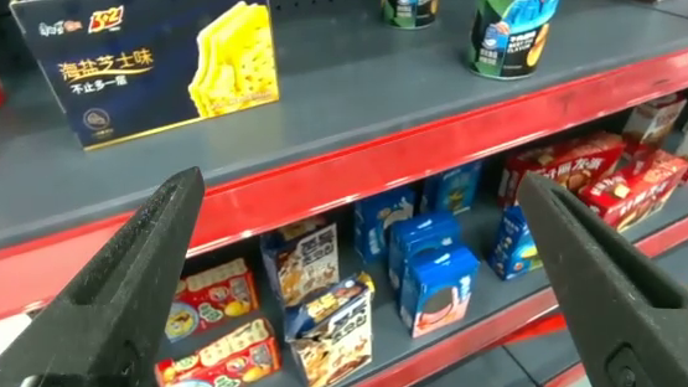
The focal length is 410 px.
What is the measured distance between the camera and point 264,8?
288mm

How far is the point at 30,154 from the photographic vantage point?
28.2 centimetres

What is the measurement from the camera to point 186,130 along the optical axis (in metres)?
0.30

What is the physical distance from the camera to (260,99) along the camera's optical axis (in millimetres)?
323

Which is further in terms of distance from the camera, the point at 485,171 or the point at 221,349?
the point at 485,171

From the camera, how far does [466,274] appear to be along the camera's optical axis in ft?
1.86

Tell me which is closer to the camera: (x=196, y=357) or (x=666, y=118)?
(x=196, y=357)

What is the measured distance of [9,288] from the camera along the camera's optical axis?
223 mm

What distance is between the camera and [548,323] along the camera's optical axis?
1053mm

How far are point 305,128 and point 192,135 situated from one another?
0.271 ft

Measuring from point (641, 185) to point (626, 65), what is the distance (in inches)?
17.01

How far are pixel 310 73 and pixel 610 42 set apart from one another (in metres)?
0.31

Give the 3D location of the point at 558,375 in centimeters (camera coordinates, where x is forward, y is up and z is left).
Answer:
(98.8, -44.6, -52.5)

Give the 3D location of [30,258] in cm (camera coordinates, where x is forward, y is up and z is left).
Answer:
(22.3, -3.8, 18.2)

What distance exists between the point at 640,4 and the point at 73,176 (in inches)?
27.19

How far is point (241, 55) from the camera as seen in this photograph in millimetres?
298

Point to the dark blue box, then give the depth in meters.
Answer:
[150,53], 0.270 meters

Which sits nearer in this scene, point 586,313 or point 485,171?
point 586,313
